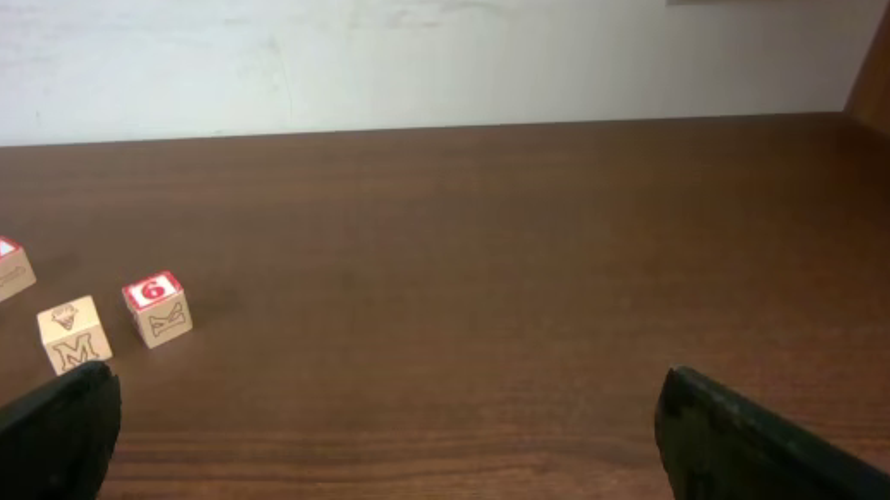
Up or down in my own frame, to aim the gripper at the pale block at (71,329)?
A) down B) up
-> A
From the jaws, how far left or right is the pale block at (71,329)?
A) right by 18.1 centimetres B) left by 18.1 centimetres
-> B
